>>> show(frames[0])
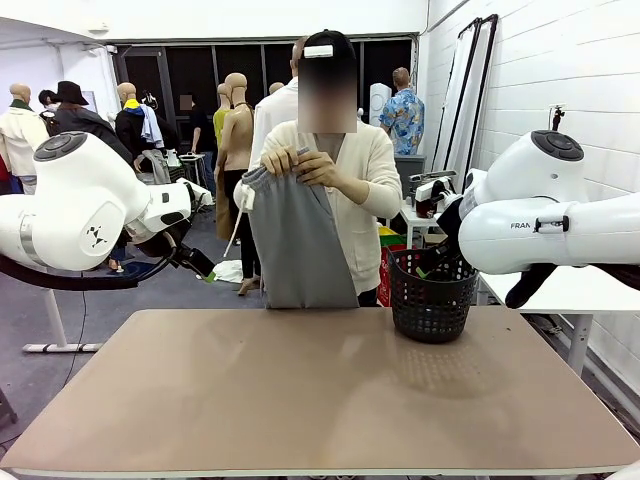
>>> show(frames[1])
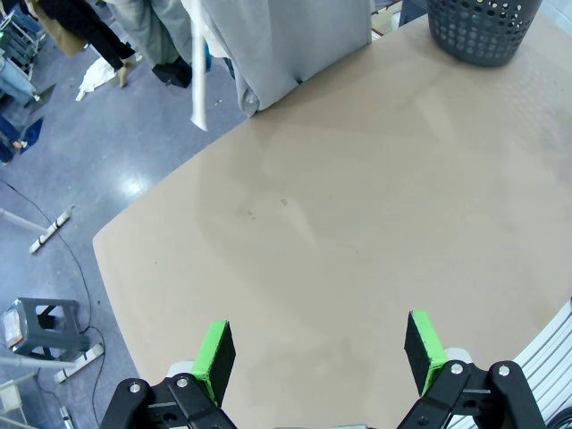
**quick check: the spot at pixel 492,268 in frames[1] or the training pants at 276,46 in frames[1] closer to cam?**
the spot at pixel 492,268 in frames[1]

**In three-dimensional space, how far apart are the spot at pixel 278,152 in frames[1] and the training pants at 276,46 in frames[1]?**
17.7 centimeters

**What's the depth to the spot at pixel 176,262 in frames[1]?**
51.5 centimeters

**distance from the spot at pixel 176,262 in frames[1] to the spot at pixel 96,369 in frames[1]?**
145.8 centimeters

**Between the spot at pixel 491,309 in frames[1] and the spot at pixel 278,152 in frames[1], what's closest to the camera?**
the spot at pixel 491,309 in frames[1]

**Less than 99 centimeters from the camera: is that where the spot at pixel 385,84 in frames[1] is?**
yes

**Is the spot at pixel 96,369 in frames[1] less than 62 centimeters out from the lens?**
no

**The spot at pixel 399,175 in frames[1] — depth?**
46.7 centimeters

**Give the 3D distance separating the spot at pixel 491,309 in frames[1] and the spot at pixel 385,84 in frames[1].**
41.1 centimeters

